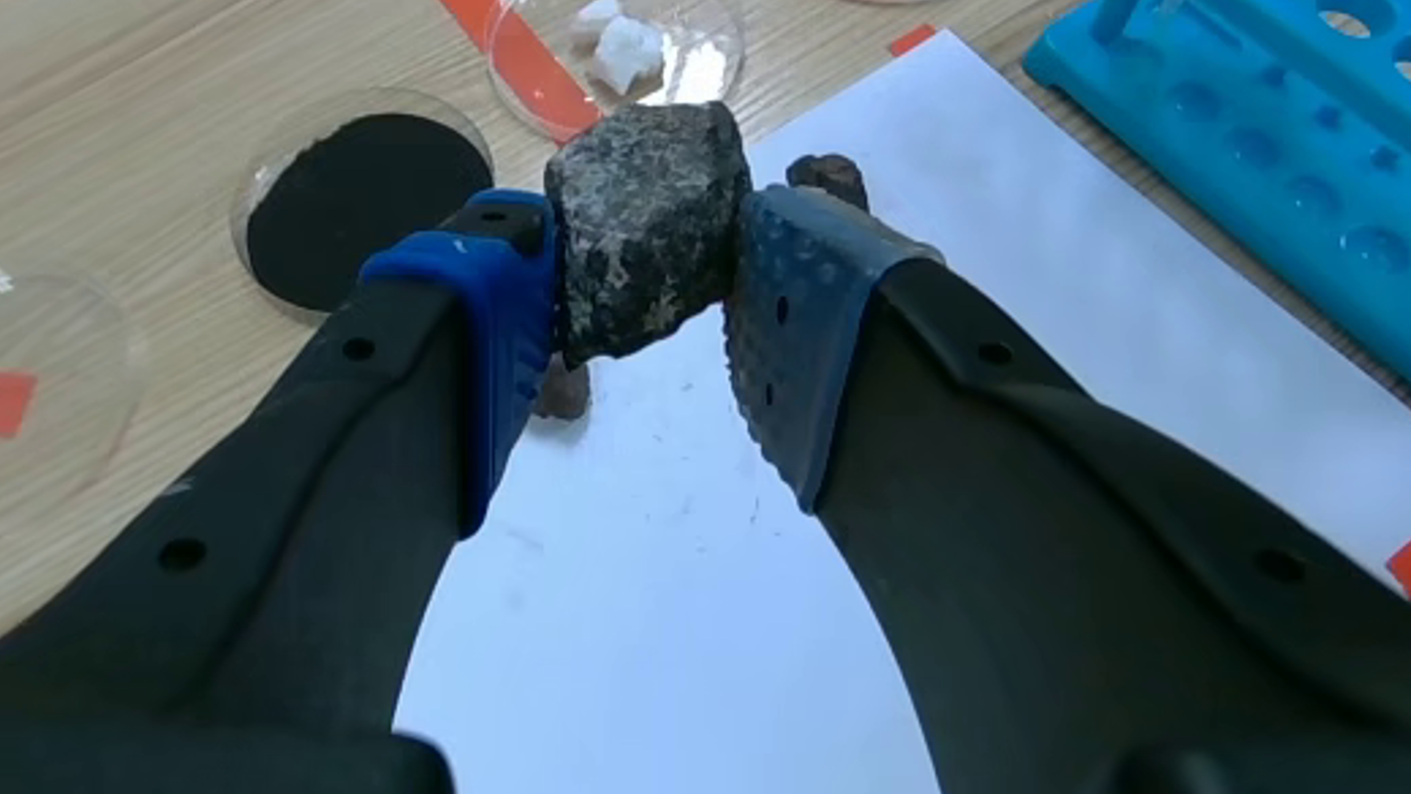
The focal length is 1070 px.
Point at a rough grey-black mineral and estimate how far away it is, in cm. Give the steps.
Position in the image: (648, 188)
Edge pixels: (641, 106), (660, 339)
Size in pixels = √((660 - 641)² + (339 - 106)²) = 234 px
Physical size ≈ 3.3 cm
Depth = focal length · physical size / size in pixels = 1070 · 3.3 / 234 = 15.1 cm
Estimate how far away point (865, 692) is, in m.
0.257
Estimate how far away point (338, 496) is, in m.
0.088
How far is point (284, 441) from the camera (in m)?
0.089
